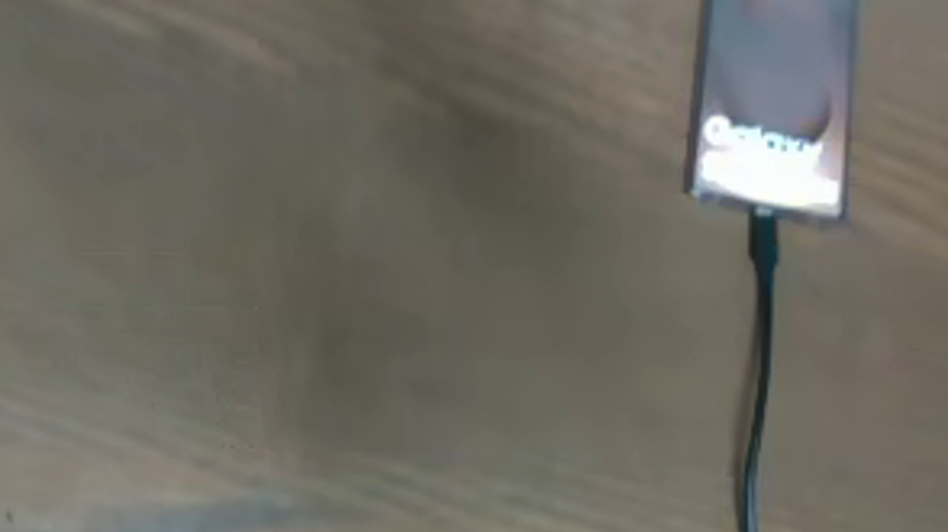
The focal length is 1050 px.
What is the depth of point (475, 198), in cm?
46.4
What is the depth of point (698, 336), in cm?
47.3
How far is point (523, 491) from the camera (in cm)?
44.4
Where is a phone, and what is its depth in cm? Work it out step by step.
Location: (769, 137)
Edges: (700, 48), (851, 60)
Span in pixels = sqrt((851 - 700)**2 + (60 - 48)**2) = 151 px
Physical span ~ 7.6 cm
Distance from the camera = focal length * physical span / span in pixels = 1050 * 7.6 / 151 = 52.8 cm
